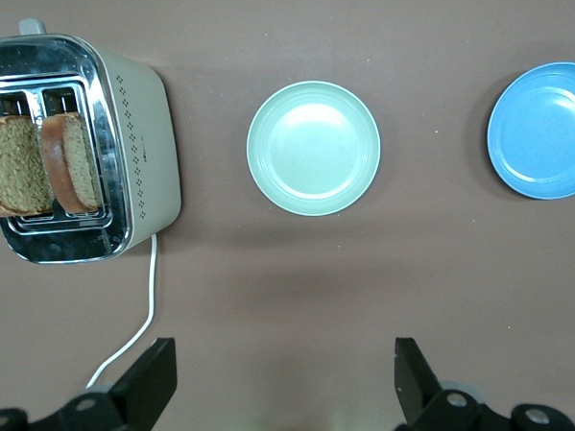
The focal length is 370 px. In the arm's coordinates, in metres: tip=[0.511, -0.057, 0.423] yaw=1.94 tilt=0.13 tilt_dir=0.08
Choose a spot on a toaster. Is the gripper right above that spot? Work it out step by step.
Toaster: pixel (52, 73)
Where the gripper would land: (313, 187)
Error right in the image ≈ -0.267 m
Error up in the image ≈ 0.154 m
Image right, in the arm's axes = (cos(yaw), sin(yaw)) = (cos(1.94), sin(1.94)) = (-0.361, 0.933)
Image up, in the arm's axes = (-sin(yaw), cos(yaw)) = (-0.933, -0.361)
Move = error right × image right + error up × image up = -0.267 × (-0.361, 0.933) + 0.154 × (-0.933, -0.361) = (-0.047, -0.305) m
Target = tip + move = (0.511, -0.057) + (-0.047, -0.305) = (0.464, -0.362) m
Distance to move = √((-0.047)² + (-0.305)²) = 0.309 m
Lined up (within 0.02 m)? 0.309 ≥ 0.02, so no
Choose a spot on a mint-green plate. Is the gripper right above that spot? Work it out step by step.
Mint-green plate: pixel (312, 137)
Where the gripper would land: (313, 187)
Error right in the image ≈ 0.000 m
Error up in the image ≈ 0.076 m
Image right, in the arm's axes = (cos(yaw), sin(yaw)) = (cos(1.94), sin(1.94)) = (-0.361, 0.933)
Image up, in the arm's axes = (-sin(yaw), cos(yaw)) = (-0.933, -0.361)
Move = error right × image right + error up × image up = 0.000 × (-0.361, 0.933) + 0.076 × (-0.933, -0.361) = (-0.071, -0.027) m
Target = tip + move = (0.511, -0.057) + (-0.071, -0.027) = (0.440, -0.084) m
Distance to move = √((-0.071)² + (-0.027)²) = 0.076 m
Lined up (within 0.02 m)? 0.076 ≥ 0.02, so no
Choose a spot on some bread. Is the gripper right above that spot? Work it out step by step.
Bread: pixel (26, 195)
Where the gripper would land: (313, 187)
Error right in the image ≈ -0.308 m
Error up in the image ≈ 0.027 m (measured parallel to the ground, though from here the point appears below the landing spot)
Image right, in the arm's axes = (cos(yaw), sin(yaw)) = (cos(1.94), sin(1.94)) = (-0.361, 0.933)
Image up, in the arm's axes = (-sin(yaw), cos(yaw)) = (-0.933, -0.361)
Move = error right × image right + error up × image up = -0.308 × (-0.361, 0.933) + 0.027 × (-0.933, -0.361) = (0.086, -0.297) m
Target = tip + move = (0.511, -0.057) + (0.086, -0.297) = (0.597, -0.354) m
Distance to move = √(0.086² + (-0.297)²) = 0.309 m
Lined up (within 0.02 m)? 0.309 ≥ 0.02, so no
